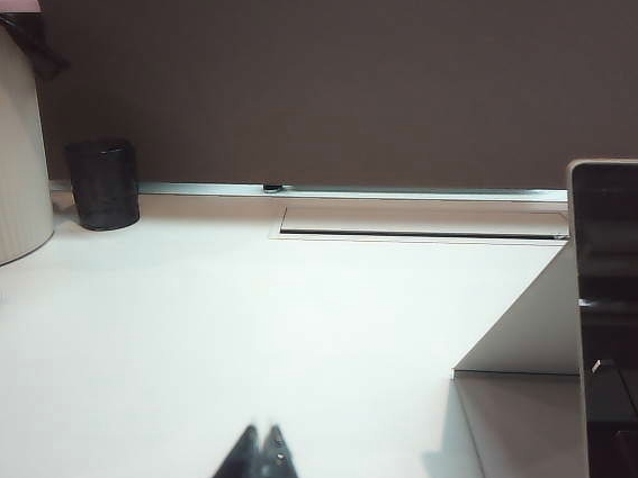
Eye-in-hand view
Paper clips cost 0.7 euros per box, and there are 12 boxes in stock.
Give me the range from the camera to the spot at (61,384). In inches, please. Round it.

15 inches

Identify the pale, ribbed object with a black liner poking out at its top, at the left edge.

A bin

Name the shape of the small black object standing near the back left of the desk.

Roughly cylindrical

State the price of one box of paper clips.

One box of paper clips costs 0.7 euros.

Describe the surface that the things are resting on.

They are resting on a smooth white desktop with a dark panel behind it.

